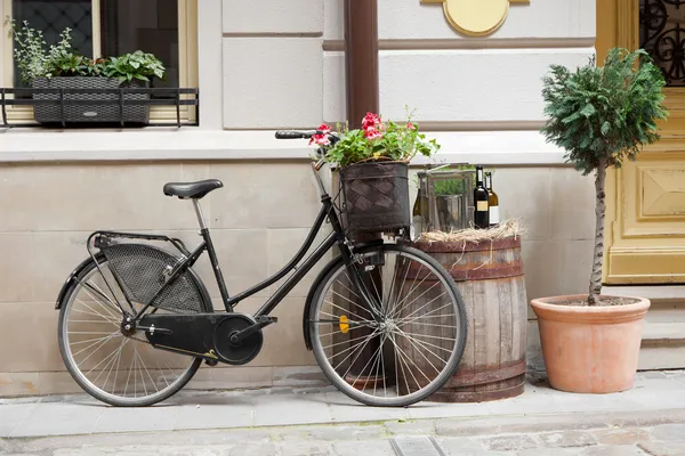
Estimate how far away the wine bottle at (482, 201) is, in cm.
513.7
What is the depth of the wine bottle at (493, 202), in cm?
518.8
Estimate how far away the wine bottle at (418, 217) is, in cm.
519.9
